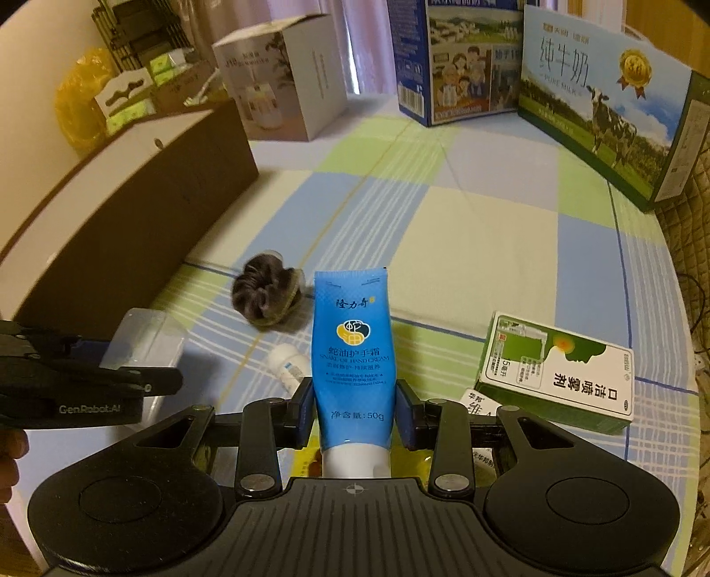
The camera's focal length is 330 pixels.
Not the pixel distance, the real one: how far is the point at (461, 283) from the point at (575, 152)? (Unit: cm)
30.9 centimeters
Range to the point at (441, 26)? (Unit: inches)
11.7 inches
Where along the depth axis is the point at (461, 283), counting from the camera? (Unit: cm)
25.9 centimeters
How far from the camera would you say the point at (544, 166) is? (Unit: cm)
34.2 centimeters
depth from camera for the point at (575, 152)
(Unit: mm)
349 millimeters
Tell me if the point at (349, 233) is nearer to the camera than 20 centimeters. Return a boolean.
False
